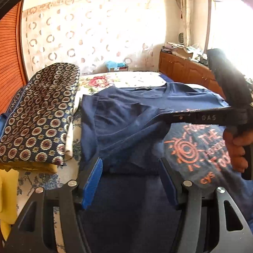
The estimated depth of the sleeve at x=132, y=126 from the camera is 23 cm.
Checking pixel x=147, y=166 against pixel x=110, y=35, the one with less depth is pixel x=147, y=166.
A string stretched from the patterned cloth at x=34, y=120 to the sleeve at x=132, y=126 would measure 18 cm.
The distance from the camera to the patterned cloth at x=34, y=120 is 16 cm.
